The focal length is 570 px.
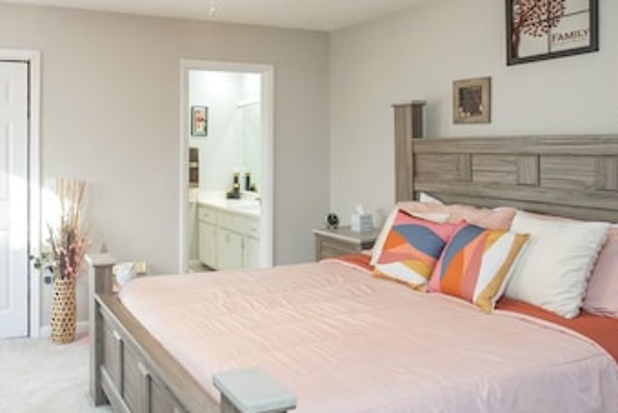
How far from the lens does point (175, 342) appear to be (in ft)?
7.44

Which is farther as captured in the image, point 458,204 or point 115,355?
point 458,204

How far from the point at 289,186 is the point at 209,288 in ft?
7.22

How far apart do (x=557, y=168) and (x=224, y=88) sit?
4148mm

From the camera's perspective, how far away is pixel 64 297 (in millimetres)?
3992

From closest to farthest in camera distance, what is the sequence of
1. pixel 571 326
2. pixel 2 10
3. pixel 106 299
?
pixel 571 326, pixel 106 299, pixel 2 10

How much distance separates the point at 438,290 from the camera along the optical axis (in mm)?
2980

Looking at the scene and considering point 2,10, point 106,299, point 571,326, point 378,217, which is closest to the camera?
point 571,326

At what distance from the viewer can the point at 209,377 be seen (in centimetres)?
197

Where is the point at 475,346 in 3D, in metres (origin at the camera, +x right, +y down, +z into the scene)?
(0.58, 0.49, 2.22)

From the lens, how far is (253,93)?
253 inches

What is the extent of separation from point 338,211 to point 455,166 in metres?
1.48

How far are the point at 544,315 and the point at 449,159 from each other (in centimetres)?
153

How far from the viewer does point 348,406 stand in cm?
171

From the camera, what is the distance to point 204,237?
21.0ft

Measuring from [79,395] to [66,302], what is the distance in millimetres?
1016

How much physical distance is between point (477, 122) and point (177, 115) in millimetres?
2229

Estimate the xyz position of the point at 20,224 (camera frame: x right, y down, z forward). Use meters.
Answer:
(-2.12, 0.14, 3.95)

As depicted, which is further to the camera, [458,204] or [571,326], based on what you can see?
[458,204]

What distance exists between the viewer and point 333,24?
478cm

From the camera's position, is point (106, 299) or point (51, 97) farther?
point (51, 97)

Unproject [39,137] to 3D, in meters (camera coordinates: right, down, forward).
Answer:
(-1.99, -0.50, 3.92)

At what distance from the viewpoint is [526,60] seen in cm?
349
